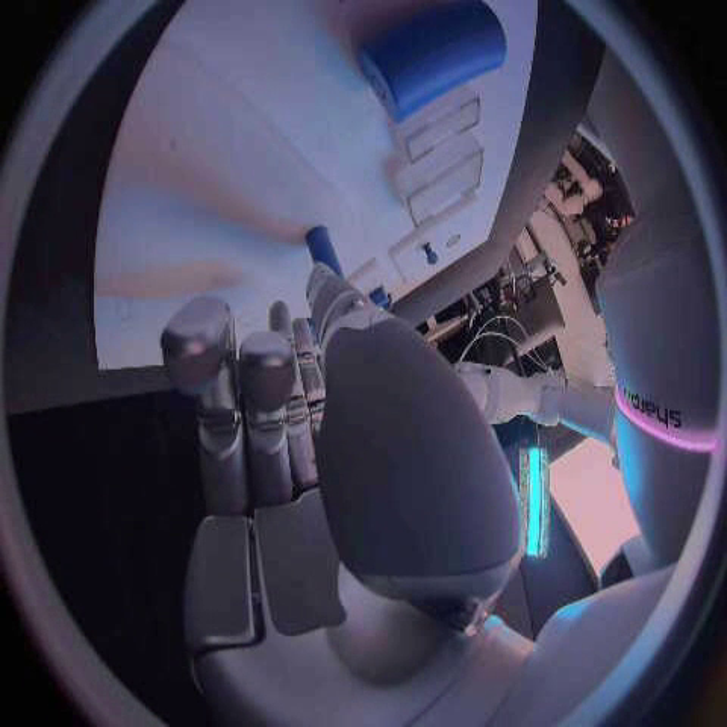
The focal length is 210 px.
how far apart point (230, 280) and point (446, 230)
I need it in millimeters. -> Roughly 224 millimetres.
how far apart point (355, 267) and point (391, 217)
I need it in millimeters. -> Roughly 59 millimetres.
how far apart point (246, 312) and point (529, 318)
I need it in millimeters. -> Roughly 1757 millimetres.
In this picture, how far from the camera is point (446, 230) in millimeters? -> Roughly 206 millimetres.
What's the camera's distance to point (230, 280) in millimeters? -> Roughly 131 millimetres.
I'm trying to figure out if point (391, 217) or point (453, 241) is closer to the camera. Which? -> Point (391, 217).
distance from camera to point (355, 267) in millimeters? -> Roughly 205 millimetres.
Camera distance of point (246, 312) in millimeters? -> Roughly 178 millimetres.
